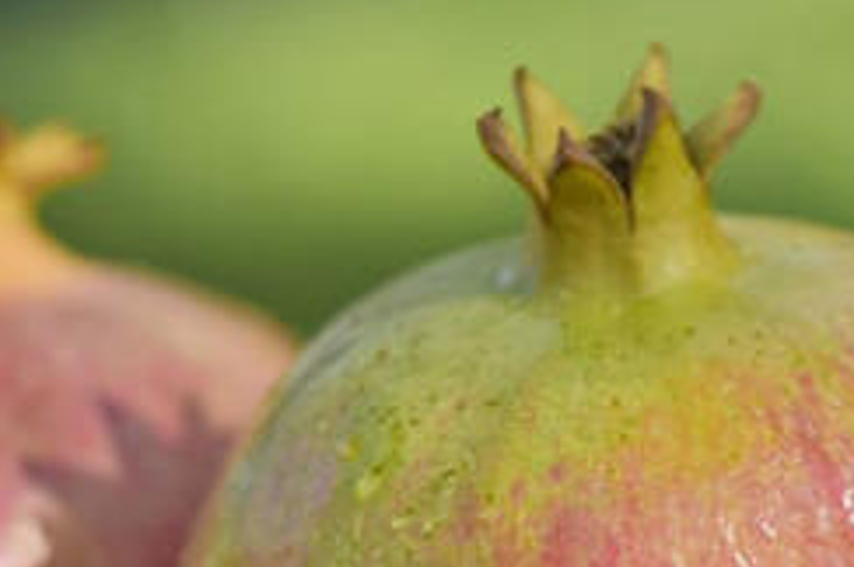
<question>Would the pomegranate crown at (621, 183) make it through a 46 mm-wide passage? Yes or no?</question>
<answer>yes</answer>
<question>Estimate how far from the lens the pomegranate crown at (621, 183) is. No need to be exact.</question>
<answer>about 377 mm</answer>
